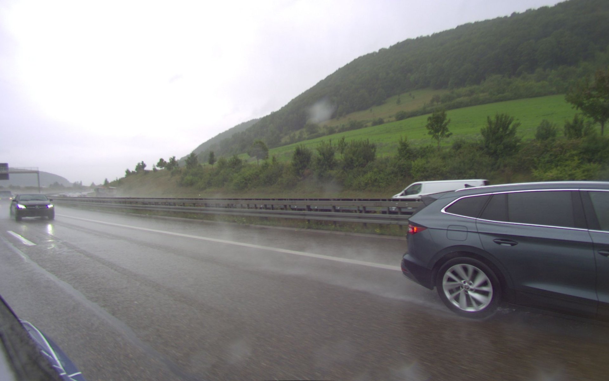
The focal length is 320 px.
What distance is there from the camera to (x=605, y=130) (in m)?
28.9

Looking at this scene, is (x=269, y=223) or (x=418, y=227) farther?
(x=269, y=223)

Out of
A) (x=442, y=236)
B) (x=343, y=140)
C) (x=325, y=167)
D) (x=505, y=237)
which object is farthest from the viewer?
(x=343, y=140)

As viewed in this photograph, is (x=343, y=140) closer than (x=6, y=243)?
No

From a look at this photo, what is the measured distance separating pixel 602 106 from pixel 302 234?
31.4m

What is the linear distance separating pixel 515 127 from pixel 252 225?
1137 inches

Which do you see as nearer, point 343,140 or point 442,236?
point 442,236

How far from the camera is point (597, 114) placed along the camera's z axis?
1163 inches

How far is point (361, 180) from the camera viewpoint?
126ft

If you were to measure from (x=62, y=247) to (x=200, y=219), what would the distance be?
9192mm

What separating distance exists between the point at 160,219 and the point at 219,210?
7.35 metres

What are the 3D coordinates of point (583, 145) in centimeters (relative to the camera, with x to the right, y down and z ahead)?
(2298, -346, 2563)

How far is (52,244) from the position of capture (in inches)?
386

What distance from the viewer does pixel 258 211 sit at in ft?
48.1

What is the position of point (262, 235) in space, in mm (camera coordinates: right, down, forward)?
(-1736, 2066, 14687)

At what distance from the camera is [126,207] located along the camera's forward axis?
2650cm

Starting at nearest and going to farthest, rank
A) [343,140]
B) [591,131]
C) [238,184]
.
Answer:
[591,131]
[343,140]
[238,184]

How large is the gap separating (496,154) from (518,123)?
324cm

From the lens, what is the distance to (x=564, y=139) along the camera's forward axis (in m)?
27.5

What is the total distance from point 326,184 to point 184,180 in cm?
4375

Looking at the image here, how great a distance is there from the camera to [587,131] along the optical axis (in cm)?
2771

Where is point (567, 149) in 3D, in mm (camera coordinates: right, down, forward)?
(22794, -3308, 26930)

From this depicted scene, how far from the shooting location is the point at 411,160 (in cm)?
3722
